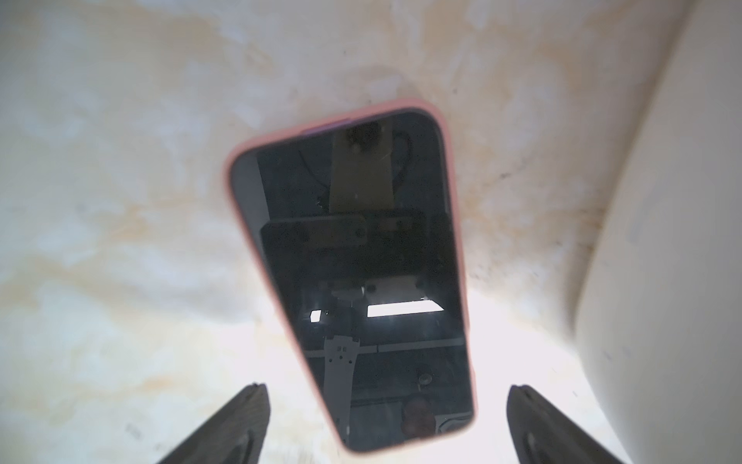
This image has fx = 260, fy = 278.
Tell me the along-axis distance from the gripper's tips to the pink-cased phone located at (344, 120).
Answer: 3.0 centimeters.
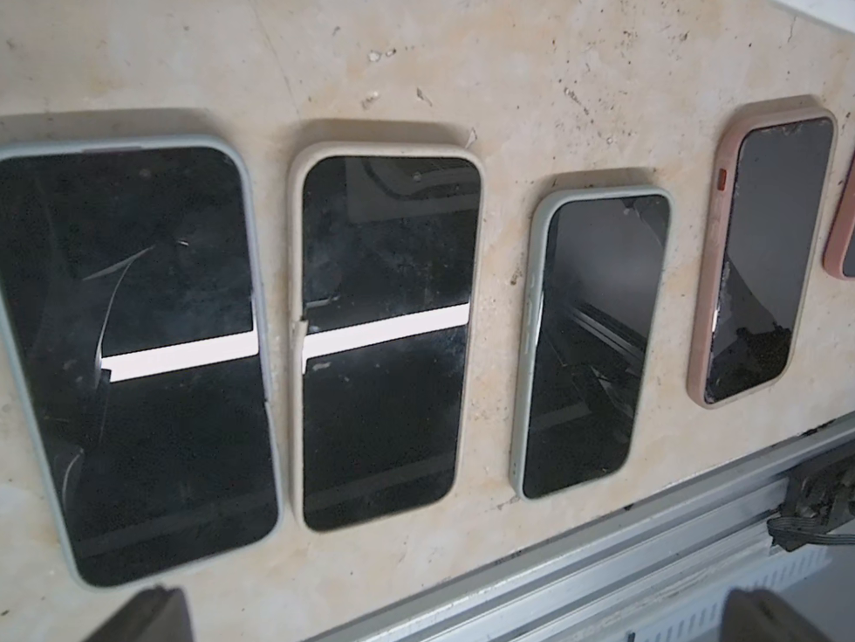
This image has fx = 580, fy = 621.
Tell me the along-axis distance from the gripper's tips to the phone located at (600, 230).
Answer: 17.3 centimeters.
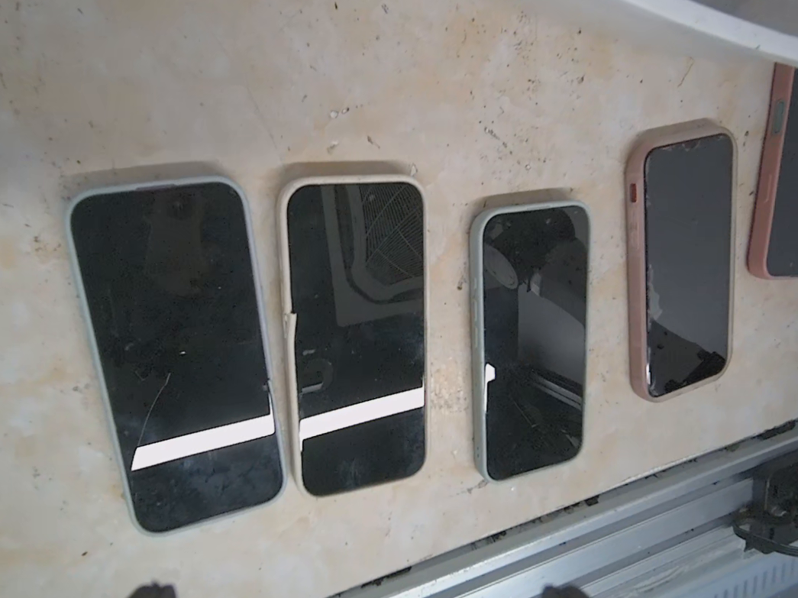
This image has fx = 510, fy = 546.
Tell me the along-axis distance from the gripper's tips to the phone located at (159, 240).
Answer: 14.0 centimeters.
